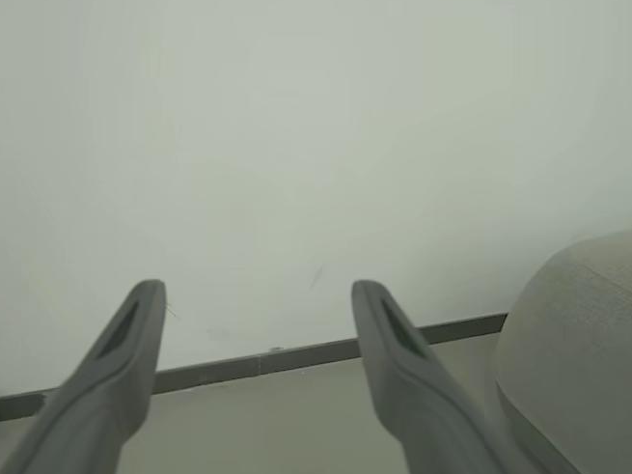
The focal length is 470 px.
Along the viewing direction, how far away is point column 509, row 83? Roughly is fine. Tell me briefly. About 33 inches.
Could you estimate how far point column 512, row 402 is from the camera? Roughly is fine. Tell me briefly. Depth: 29 inches.
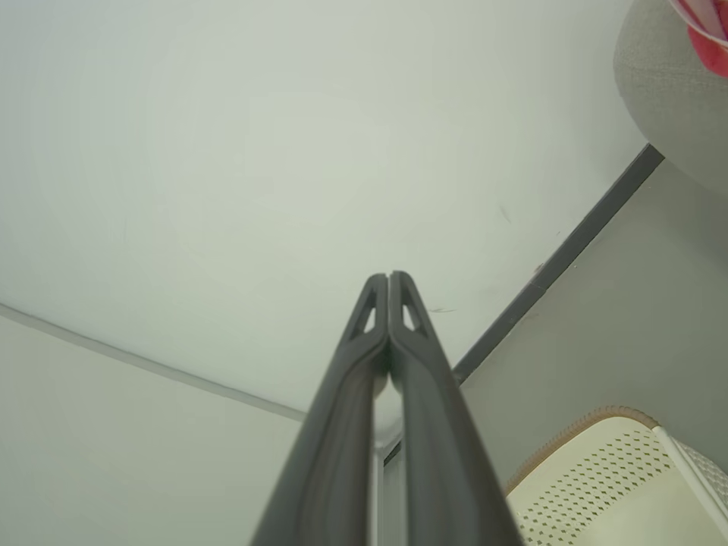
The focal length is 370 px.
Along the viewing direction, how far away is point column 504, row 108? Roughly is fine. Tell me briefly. About 27 inches.
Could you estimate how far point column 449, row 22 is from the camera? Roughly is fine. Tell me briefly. Depth: 25 inches.
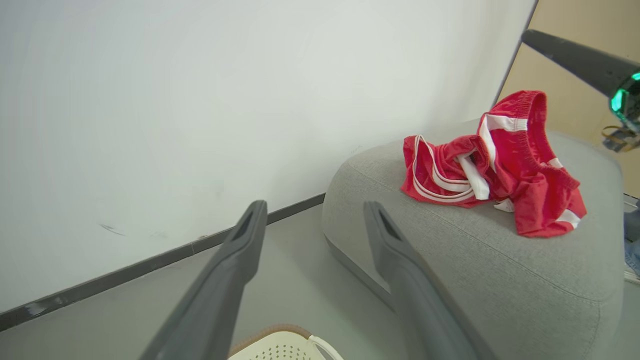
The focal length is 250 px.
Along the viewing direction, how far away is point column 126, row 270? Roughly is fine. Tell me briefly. About 26 inches.
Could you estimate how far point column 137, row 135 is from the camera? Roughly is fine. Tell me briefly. Depth: 21 inches.
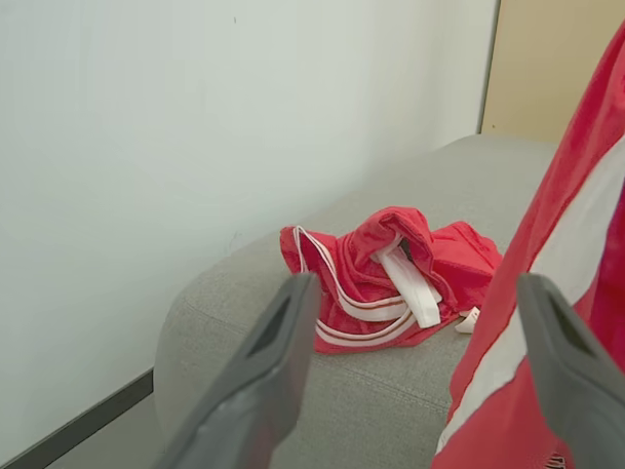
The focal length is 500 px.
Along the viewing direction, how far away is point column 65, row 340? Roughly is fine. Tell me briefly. About 33 inches.
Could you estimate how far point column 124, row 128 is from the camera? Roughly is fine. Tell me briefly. Depth: 33 inches.
